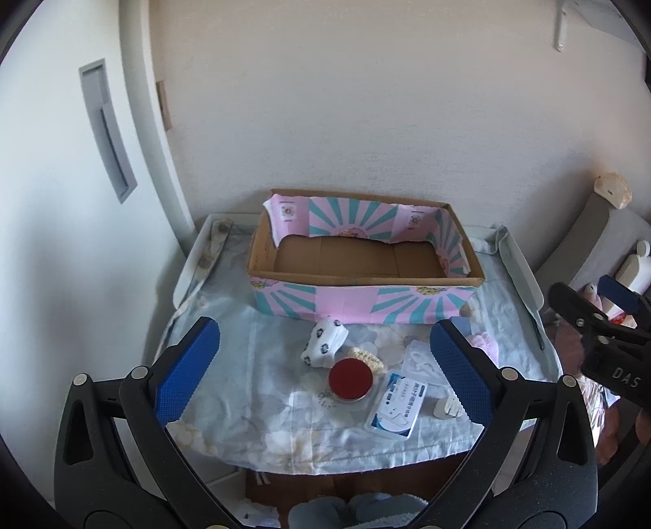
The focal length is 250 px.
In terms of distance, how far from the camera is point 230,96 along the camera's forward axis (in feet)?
0.919

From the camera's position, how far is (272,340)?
0.319 meters

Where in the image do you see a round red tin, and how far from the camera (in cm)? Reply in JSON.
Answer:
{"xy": [351, 379], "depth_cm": 27.4}

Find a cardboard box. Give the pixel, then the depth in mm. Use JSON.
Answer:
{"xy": [366, 281], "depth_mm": 272}

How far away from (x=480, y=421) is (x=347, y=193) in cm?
35.8

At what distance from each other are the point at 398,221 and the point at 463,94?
235 mm

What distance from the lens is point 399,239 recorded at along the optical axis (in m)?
0.424

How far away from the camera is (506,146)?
0.937ft

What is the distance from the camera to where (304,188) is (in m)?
0.387

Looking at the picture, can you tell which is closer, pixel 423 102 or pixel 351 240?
pixel 423 102

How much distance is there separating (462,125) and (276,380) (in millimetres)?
430

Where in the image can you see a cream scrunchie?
(366, 358)

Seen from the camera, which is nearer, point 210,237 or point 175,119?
point 175,119

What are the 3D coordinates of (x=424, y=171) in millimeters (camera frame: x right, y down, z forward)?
(158, -150, 342)

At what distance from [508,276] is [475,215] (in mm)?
148

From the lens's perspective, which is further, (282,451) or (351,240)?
(351,240)

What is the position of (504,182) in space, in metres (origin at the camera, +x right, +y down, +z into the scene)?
(0.322, -0.152, 0.335)

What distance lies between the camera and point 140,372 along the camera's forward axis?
0.216 feet

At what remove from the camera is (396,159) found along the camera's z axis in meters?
0.330

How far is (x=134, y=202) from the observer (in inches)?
11.01
